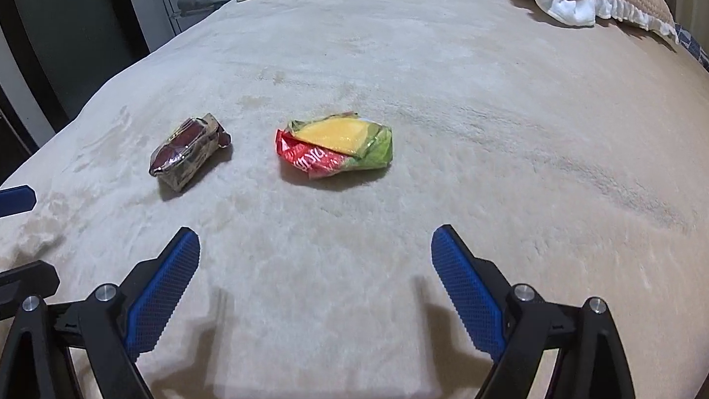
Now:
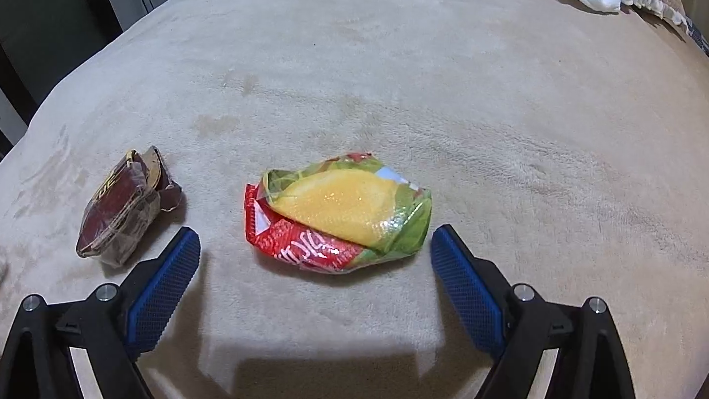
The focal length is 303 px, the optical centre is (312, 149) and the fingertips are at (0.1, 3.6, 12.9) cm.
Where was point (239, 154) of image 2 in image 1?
[271, 118]
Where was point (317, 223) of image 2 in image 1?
[320, 143]
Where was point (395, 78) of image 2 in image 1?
[380, 75]
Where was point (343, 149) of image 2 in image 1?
[340, 113]
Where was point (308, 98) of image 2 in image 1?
[319, 85]
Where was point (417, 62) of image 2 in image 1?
[398, 65]
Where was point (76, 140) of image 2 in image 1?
[137, 115]
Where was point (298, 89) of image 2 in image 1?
[312, 80]
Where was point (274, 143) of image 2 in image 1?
[295, 111]
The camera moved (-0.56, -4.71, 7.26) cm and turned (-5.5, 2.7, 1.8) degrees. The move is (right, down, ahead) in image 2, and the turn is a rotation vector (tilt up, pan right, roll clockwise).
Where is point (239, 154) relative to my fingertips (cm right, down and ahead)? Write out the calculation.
Same point in image 1: (271, 118)
Lens distortion: small
Without the rotation = (271, 118) rotated by (5.5, -2.7, -1.8) degrees = (254, 89)
Parallax in y = 89 − 154 = -65 px
Pixels from centre = 89 − 149 = -60 px
Depth = (focal length × move down − pixels from centre × move ahead) / parallax = (303 × (-4.71) − (-60) × 7.26) / (-65) = (-1427.13 − (-435.6)) / (-65) = -991.53 / (-65) = 15.3 cm
Right of the camera = (x − centre x) × depth / focal length = (239 − 312) × 15.3 / 303 = -3.7 cm
Down from the camera = (y − centre y) × depth / focal length = (154 − 149) × 15.3 / 303 = 0.3 cm
Offset = (right, down, depth) − fingertips = (-3.7, 0.3, 15.3) − (0.1, 3.6, 12.9) = (-3.8, -3.3, 2.4) cm
Would the fingertips close on that exact spot? no
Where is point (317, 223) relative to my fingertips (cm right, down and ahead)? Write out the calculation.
Same point in image 1: (320, 143)
Lens distortion: small
Without the rotation = (320, 143) rotated by (5.5, -2.7, -1.8) degrees = (305, 114)
Parallax in y = 114 − 223 = -109 px
Pixels from centre = 114 − 149 = -35 px
Depth = (focal length × move down − pixels from centre × move ahead) / parallax = (303 × (-4.71) − (-35) × 7.26) / (-109) = (-1427.13 − (-254.1)) / (-109) = -1173.03 / (-109) = 10.8 cm
Right of the camera = (x − centre x) × depth / focal length = (317 − 312) × 10.8 / 303 = 0.2 cm
Down from the camera = (y − centre y) × depth / focal length = (223 − 149) × 10.8 / 303 = 2.6 cm
Offset = (right, down, depth) − fingertips = (0.2, 2.6, 10.8) − (0.1, 3.6, 12.9) = (0.1, -1.0, -2.1) cm
Would the fingertips close on that exact spot? maybe
